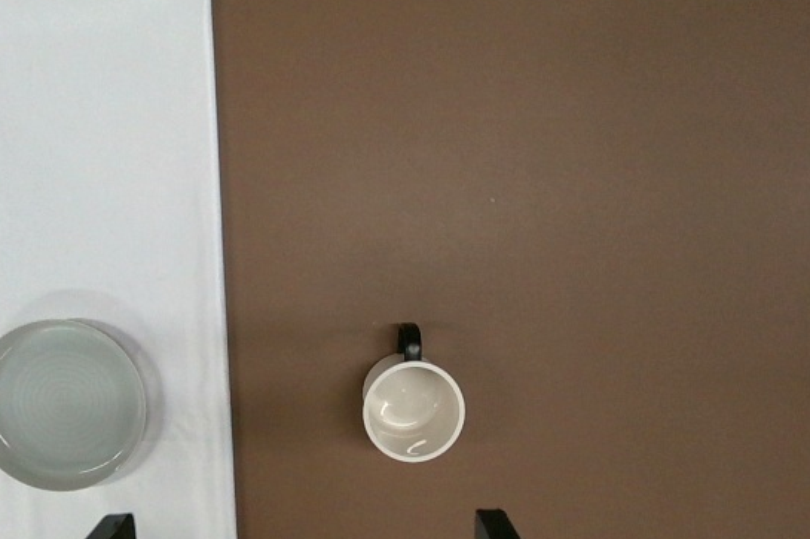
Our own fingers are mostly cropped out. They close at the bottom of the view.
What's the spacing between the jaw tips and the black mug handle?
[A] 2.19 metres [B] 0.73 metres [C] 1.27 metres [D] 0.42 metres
D

